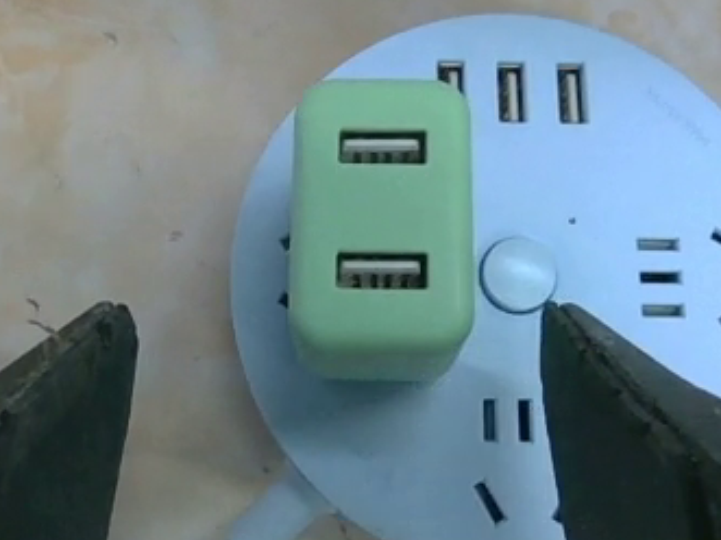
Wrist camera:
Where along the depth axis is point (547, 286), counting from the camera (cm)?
17.6 cm.
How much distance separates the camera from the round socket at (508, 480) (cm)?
17.0 cm.
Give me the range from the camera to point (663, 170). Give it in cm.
18.2 cm.
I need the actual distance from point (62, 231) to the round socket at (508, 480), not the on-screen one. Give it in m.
0.108 m.
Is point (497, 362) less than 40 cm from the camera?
Yep.
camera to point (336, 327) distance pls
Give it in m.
0.129 m.
